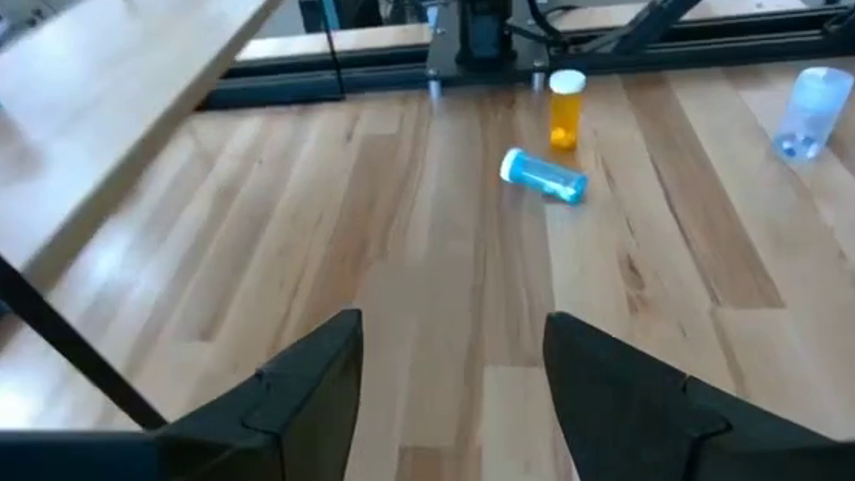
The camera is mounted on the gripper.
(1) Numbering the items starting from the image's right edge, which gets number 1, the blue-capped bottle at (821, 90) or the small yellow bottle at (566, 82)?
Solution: the blue-capped bottle
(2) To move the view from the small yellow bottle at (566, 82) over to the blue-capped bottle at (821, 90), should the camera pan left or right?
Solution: right
